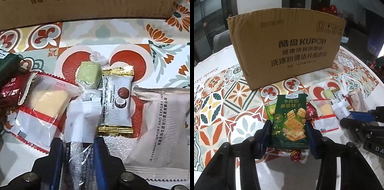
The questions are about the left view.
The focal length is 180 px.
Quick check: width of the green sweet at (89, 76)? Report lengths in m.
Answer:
~0.022 m
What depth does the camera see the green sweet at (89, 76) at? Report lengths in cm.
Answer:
~14.6 cm
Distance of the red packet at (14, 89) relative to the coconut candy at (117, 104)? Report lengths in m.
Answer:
~0.084 m
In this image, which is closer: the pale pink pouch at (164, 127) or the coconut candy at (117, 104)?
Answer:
The pale pink pouch
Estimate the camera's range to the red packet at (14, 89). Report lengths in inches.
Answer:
~5.7 in
